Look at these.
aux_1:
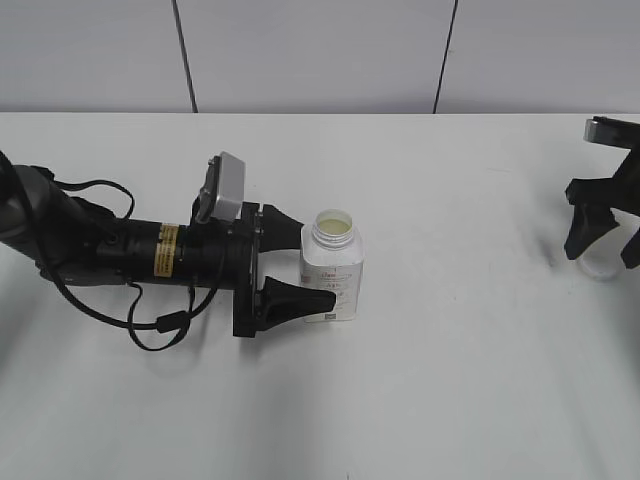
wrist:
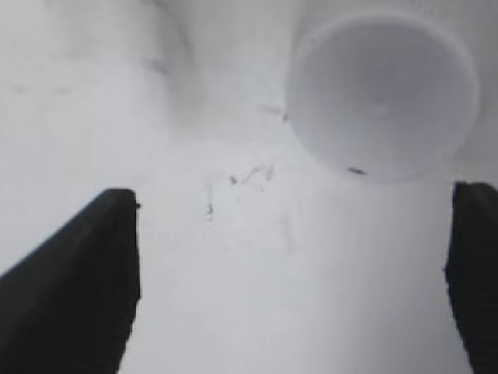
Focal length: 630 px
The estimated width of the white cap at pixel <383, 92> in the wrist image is 0.038 m.
